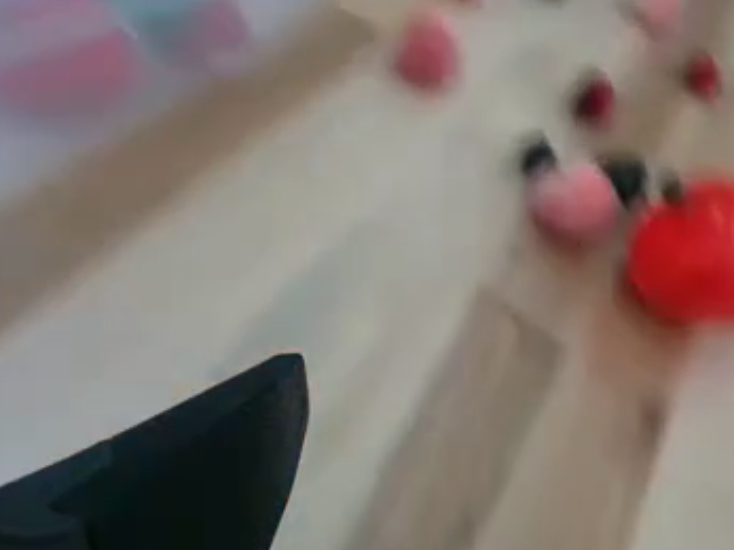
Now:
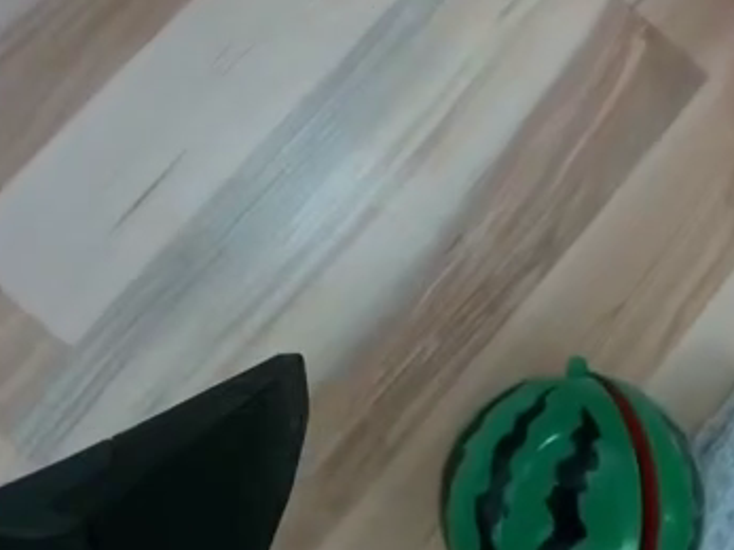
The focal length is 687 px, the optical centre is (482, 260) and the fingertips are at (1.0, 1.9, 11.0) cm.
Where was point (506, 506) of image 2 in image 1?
out of view
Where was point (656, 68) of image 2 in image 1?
[524, 344]
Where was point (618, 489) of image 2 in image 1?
out of view
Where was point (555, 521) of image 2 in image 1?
out of view
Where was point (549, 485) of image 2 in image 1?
out of view
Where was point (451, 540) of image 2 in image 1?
out of view
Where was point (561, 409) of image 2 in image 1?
out of view
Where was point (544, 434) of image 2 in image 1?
out of view
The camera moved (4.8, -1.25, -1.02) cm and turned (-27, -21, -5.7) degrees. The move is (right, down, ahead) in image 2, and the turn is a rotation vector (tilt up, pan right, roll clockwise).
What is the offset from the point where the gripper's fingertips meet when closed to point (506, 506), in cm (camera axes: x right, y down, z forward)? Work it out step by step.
Match in image 1: out of view, so can't triangulate
Depth by eye ≈ 15.5 cm
Right of the camera = (x - centre x) × depth / focal length = (506 - 482) × 15.5 / 687 = 0.5 cm
Down from the camera = (y - centre y) × depth / focal length = (506 - 260) × 15.5 / 687 = 5.6 cm
From the fingertips = (right, down, depth) - fingertips = (0.5, 5.6, 15.5) - (1.0, 1.9, 11.0) = (-0.5, 3.7, 4.5) cm
Between the fingers? no
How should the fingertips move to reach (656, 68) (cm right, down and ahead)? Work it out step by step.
Match in image 1: (524, 344)
Lens distortion: small
Corrected for the turn = (524, 344) rotated by (27, 21, 5.7) degrees = (818, 17)
Parallax in x = 818 - 656 = 162 px
Pixels from centre = 818 - 482 = 336 px
Depth = (focal length × move right - pixels from centre × move ahead) / parallax = (687 × 4.8 - 336 × (-1.02)) / 162 = (3297.6 - (-342.72)) / 162 = 3640.32 / 162 = 22.5 cm
Right of the camera = (x - centre x) × depth / focal length = (656 - 482) × 22.5 / 687 = 5.7 cm
Down from the camera = (y - centre y) × depth / focal length = (68 - 260) × 22.5 / 687 = -6.3 cm
From the fingertips = (right, down, depth) - fingertips = (5.7, -6.3, 22.5) - (1.0, 1.9, 11.0) = (4.7, -8.2, 11.5) cm
Between the fingers? no
